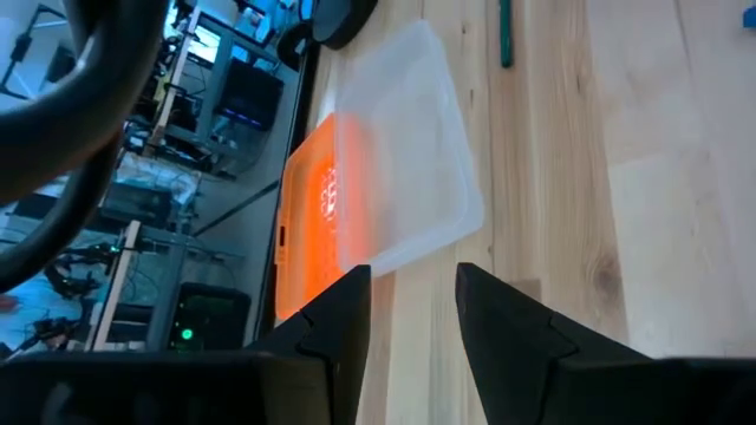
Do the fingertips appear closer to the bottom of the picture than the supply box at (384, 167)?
yes
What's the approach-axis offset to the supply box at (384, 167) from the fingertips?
27.8 centimetres
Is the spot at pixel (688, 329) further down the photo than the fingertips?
yes
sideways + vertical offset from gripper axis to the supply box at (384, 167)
0.7 centimetres left, 2.9 centimetres down
